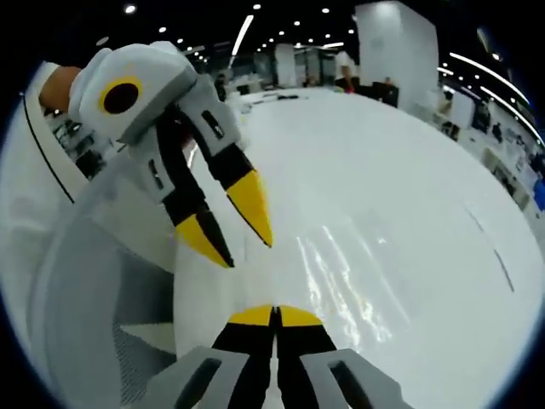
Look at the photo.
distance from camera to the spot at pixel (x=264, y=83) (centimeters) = 378.7
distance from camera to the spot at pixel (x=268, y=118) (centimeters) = 64.0
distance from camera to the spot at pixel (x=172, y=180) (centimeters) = 11.8
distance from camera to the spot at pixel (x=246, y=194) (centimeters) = 11.4
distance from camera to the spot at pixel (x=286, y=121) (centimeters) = 58.8
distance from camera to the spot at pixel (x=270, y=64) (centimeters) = 327.5
